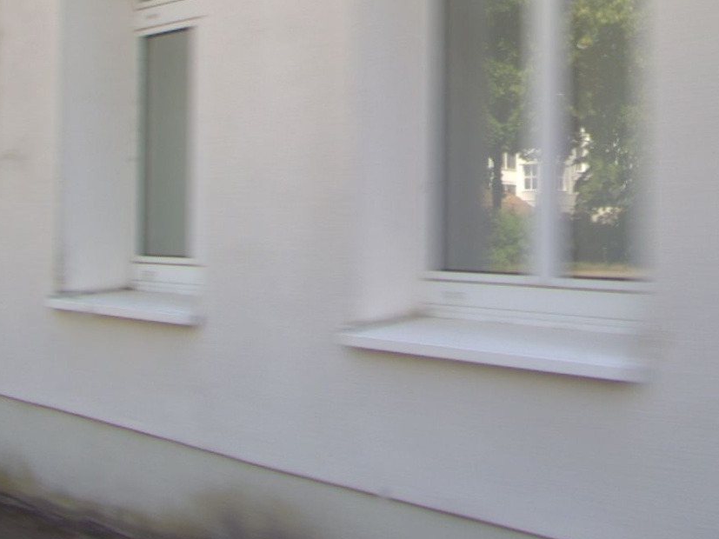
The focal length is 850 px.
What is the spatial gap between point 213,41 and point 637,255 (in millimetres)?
2291

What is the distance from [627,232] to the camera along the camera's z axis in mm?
3301

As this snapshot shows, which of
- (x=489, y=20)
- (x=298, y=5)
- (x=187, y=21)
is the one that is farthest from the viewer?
(x=187, y=21)

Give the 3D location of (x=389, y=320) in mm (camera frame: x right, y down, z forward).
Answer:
(121, 183, 3254)

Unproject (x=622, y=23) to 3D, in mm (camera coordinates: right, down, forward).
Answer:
(1051, -946, 3255)

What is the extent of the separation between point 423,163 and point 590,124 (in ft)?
2.31

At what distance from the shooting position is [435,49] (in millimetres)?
3338

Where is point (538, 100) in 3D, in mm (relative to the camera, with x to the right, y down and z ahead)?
(643, -584, 2989)

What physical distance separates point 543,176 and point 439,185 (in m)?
0.49

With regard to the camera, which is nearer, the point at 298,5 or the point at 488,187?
the point at 298,5

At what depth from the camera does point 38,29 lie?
15.2ft

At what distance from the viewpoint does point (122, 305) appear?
4.79m

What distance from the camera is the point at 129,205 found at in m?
4.76

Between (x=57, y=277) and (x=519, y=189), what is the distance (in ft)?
7.74

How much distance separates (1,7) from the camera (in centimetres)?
490

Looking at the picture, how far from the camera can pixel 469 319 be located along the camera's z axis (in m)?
3.25

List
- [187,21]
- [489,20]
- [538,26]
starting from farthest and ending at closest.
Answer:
[187,21]
[489,20]
[538,26]

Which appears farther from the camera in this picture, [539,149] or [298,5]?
[298,5]

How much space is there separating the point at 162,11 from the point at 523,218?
2.45m

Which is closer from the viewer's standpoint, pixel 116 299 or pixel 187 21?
pixel 187 21

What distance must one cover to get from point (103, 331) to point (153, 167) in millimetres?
1009

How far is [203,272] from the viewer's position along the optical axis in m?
4.39

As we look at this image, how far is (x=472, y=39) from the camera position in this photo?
367 cm
